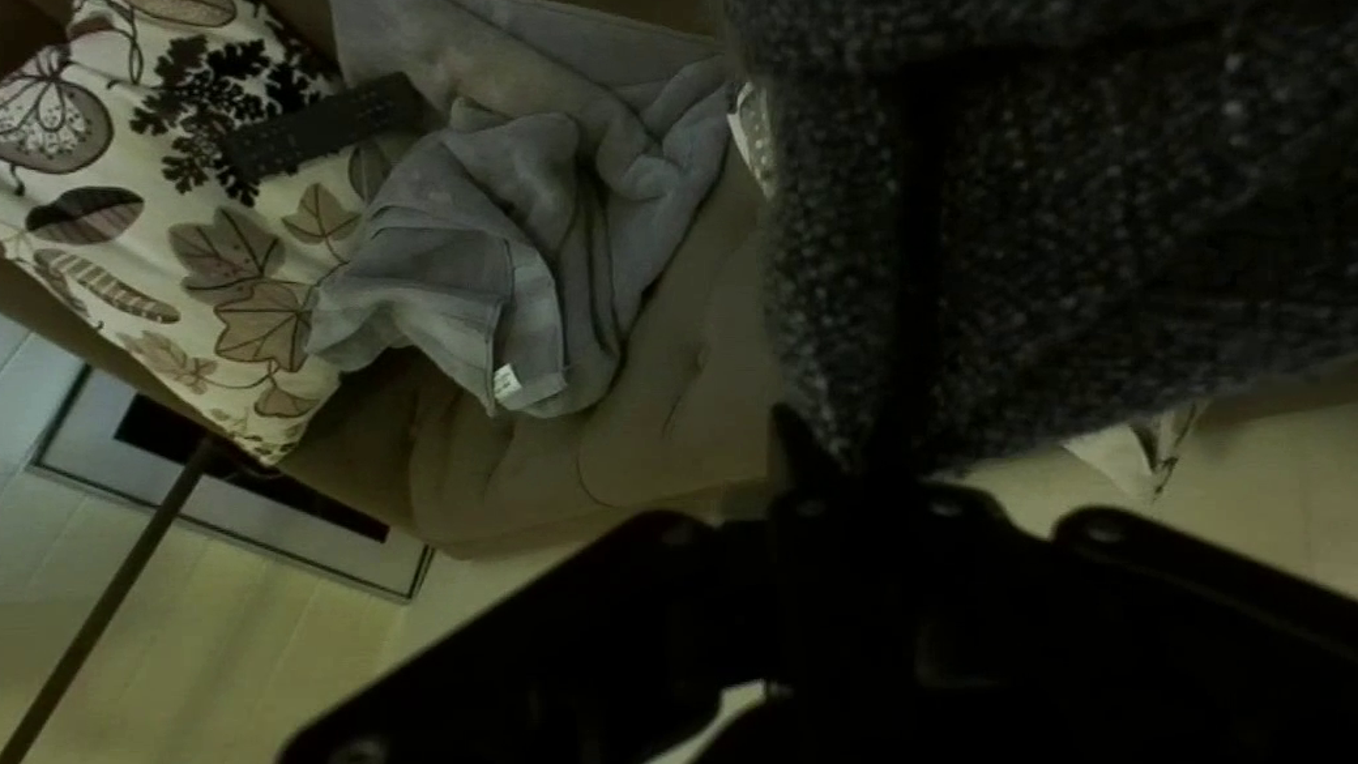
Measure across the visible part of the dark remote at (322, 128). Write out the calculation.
Physical size ~ 17.9 cm
Edge pixels: (225, 159), (423, 97)
Apparent size = sqrt((423 - 225)**2 + (159 - 97)**2) = 207 px
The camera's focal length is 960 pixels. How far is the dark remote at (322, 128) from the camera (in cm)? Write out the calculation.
Distance from the camera = focal length * physical size / apparent size = 960 * 17.9 / 207 = 83.0 cm
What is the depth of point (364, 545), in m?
1.38
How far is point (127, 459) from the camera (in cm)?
122.0
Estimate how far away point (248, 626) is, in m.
1.28
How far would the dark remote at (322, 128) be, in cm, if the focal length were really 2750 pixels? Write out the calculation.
Distance from the camera = focal length * physical size / apparent size = 2750 * 17.9 / 207 = 237.8 cm
